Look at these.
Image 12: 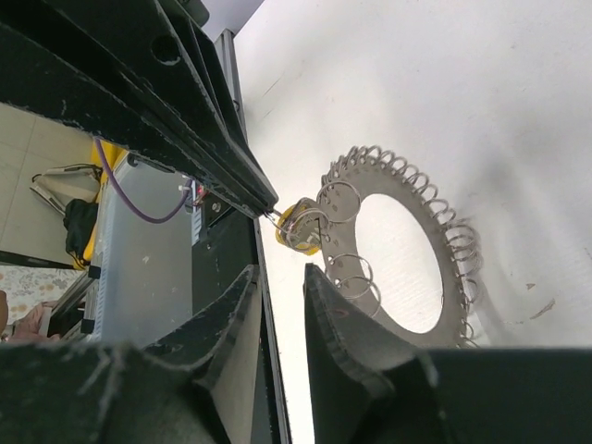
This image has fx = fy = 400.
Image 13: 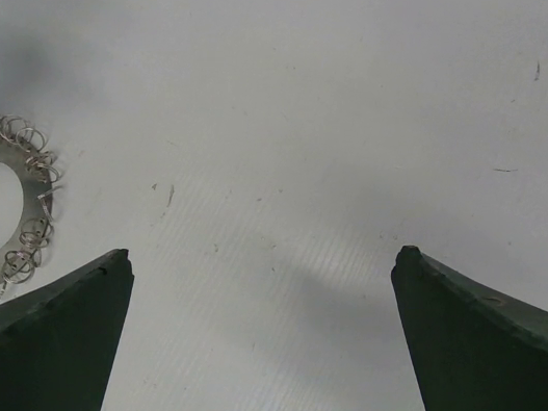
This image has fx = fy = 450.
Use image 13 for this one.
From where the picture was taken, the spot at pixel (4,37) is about 41.6 centimeters away.
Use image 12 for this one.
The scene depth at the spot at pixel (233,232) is 51.5 centimeters.
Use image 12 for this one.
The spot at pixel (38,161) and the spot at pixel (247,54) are 265.3 centimeters apart.
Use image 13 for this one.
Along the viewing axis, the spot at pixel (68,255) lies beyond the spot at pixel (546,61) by 6.7 centimeters.
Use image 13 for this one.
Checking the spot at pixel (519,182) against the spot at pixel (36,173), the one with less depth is the spot at pixel (519,182).
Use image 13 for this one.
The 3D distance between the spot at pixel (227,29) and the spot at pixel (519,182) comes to 23.9 centimeters.
